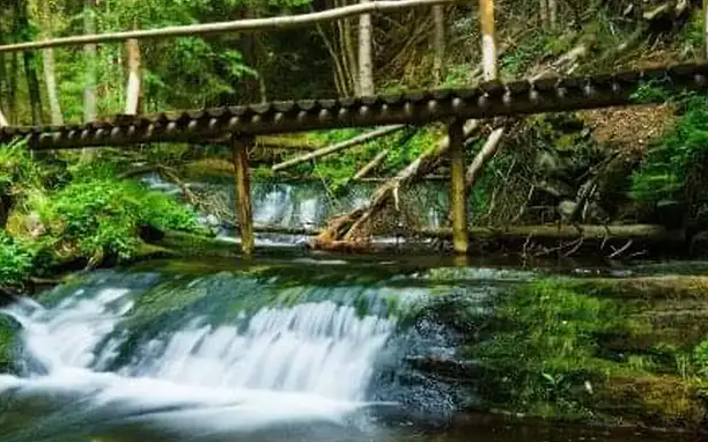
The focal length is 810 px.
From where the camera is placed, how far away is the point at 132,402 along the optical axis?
730 cm

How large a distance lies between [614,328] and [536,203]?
5.42 metres

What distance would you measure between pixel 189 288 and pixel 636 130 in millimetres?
6609

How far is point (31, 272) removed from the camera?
10422 millimetres

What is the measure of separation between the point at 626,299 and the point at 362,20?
36.2 feet

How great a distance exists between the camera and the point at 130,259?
37.3 ft

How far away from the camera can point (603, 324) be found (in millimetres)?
6741

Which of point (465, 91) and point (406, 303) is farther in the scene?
point (465, 91)

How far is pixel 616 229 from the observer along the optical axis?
1035cm

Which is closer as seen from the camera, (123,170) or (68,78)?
(123,170)

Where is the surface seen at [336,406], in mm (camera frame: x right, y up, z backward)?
(-157, -1622, -6968)

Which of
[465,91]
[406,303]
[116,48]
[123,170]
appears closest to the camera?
[406,303]

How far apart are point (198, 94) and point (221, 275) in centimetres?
1040

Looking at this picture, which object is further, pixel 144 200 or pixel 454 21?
pixel 454 21

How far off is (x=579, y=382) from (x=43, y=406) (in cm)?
471

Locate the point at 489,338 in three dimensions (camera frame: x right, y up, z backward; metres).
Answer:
(1.18, -1.02, -7.02)

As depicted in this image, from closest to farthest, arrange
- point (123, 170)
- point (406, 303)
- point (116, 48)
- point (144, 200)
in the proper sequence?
point (406, 303), point (144, 200), point (123, 170), point (116, 48)

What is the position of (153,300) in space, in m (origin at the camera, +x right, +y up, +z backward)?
(-2.37, -0.93, -9.36)

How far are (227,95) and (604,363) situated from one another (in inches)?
638

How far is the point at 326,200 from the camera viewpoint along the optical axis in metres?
14.7

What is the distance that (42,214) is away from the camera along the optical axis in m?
11.2

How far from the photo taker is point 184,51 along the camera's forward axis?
17251 mm

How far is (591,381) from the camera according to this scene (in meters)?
6.41
